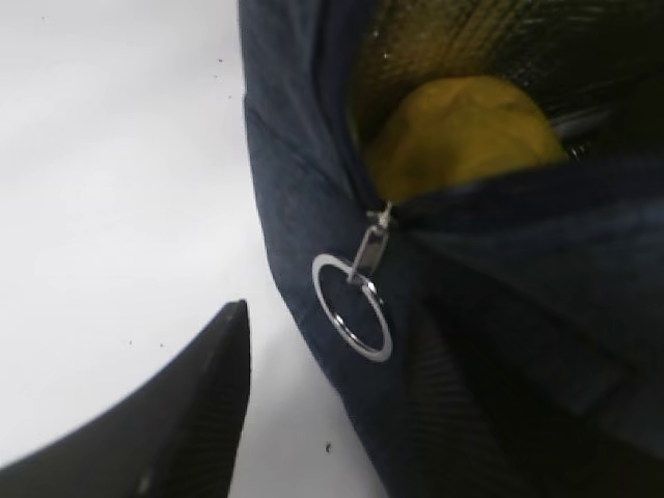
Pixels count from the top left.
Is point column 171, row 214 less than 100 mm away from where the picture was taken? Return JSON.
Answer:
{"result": false}
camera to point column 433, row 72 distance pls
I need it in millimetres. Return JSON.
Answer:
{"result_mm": 162}
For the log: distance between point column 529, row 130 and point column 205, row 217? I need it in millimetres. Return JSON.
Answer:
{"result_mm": 141}
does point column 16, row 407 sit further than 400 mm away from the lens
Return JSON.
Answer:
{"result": false}
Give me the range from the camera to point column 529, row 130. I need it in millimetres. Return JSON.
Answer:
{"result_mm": 148}
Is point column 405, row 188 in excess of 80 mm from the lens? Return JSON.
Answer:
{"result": true}
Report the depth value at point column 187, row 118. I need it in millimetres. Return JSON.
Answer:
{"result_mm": 263}
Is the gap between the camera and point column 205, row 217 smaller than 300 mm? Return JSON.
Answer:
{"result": true}
